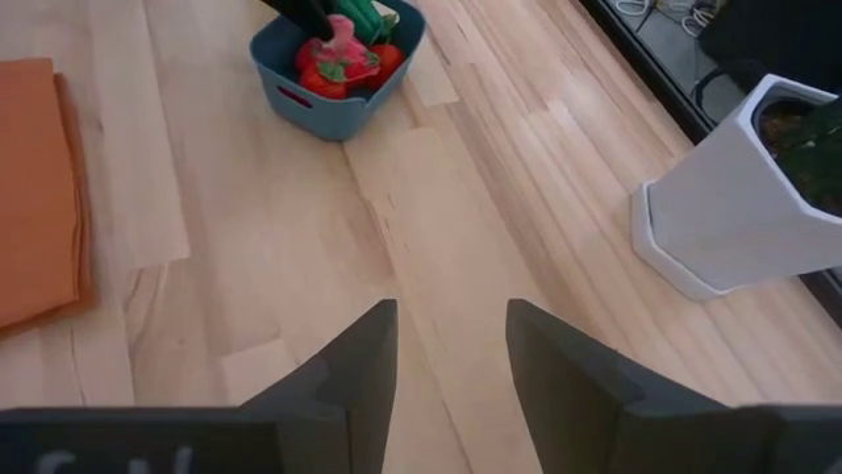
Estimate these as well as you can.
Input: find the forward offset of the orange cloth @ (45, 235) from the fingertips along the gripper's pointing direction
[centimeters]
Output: 16.4 cm
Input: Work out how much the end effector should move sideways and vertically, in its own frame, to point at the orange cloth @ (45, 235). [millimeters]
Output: left by 254 mm and down by 38 mm
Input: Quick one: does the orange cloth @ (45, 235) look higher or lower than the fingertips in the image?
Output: higher
